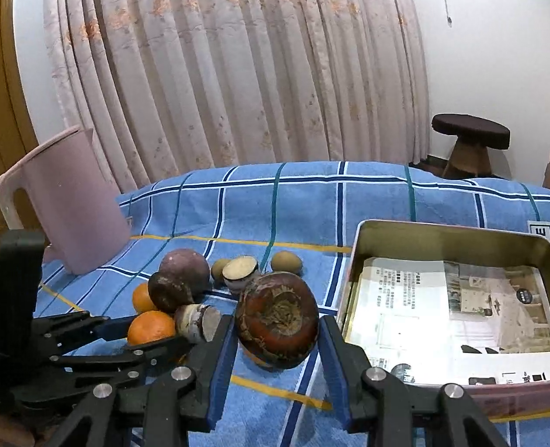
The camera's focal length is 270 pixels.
Comparing the point at (340,121) and the point at (276,83), the more distant object is the point at (340,121).
In the real scene, the point at (390,79) and the point at (160,130) are separated by 156 centimetres, point to point.
Straight-line distance, the point at (276,83) to the point at (452,324): 123 centimetres.
The point at (160,130) is at a depth of 91 centimetres.
